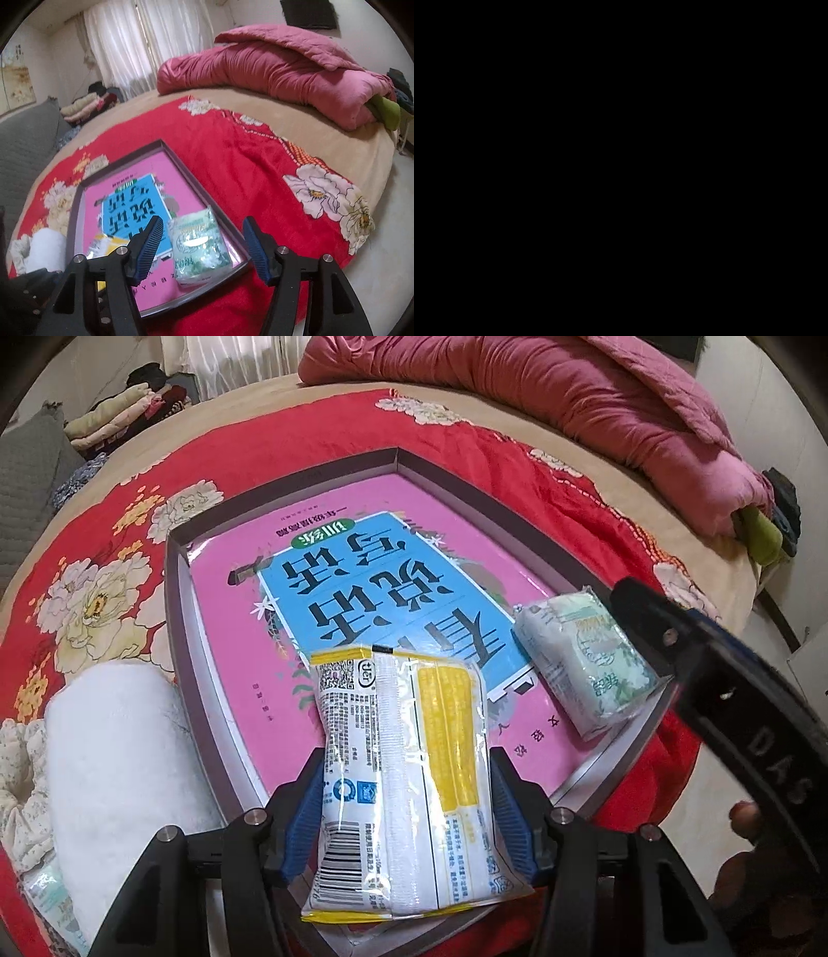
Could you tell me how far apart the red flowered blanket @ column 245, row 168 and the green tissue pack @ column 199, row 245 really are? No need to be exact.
0.14 m.
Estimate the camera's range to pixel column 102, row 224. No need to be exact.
0.22 m.
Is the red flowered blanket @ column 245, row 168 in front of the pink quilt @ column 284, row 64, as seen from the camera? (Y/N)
Y.
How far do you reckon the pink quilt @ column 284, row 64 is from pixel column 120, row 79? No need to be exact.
2.67 m.
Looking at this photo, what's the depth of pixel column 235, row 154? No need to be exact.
0.28 m.
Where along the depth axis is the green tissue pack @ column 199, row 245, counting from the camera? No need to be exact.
0.14 m.
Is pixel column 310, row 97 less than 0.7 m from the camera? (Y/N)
Y.
